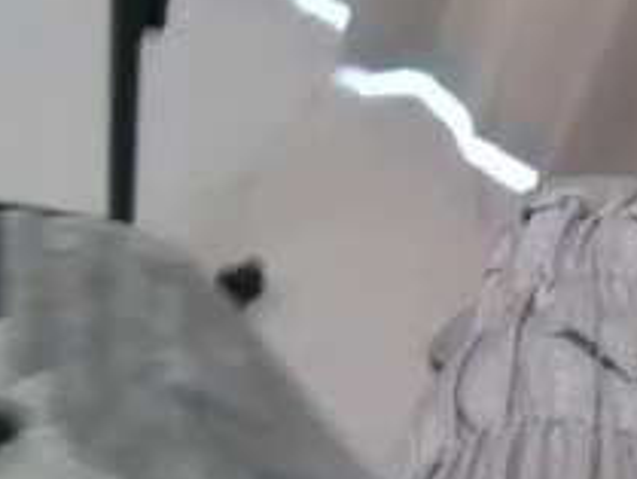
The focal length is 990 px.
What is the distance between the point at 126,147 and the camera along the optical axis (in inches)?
37.51

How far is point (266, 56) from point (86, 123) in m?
0.311

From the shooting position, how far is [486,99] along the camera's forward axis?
1.479 m

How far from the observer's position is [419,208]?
4.690ft

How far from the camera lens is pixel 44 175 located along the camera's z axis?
4.448 ft

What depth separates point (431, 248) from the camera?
1382 mm

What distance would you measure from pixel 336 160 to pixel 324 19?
31.7 centimetres

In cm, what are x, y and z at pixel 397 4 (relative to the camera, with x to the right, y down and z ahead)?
(12.6, -35.6, 151.5)

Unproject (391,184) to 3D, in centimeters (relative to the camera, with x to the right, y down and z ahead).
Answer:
(11.2, -8.1, 145.5)

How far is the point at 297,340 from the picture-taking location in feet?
4.067

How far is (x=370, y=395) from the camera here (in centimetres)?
119.4

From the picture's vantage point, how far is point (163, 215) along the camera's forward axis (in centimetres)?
135.5

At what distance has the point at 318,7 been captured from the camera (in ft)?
5.493

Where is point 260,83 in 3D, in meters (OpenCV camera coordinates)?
(-0.076, -0.234, 1.558)
